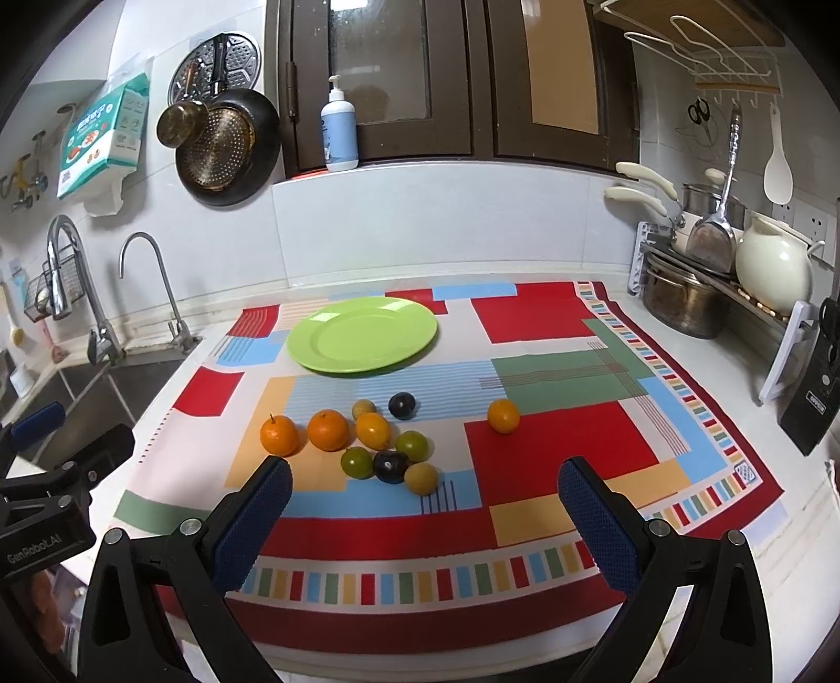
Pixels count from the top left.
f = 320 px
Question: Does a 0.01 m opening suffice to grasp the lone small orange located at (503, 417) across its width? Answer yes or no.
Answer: No.

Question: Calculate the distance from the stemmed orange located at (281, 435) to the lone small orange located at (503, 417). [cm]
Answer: Roughly 20.9 cm.

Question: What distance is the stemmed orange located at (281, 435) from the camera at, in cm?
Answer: Looks like 27.5 cm.

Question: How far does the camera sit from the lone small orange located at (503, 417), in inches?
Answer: 11.5 in from the camera.

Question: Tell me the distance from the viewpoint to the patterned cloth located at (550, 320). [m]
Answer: I'd estimate 0.497 m.

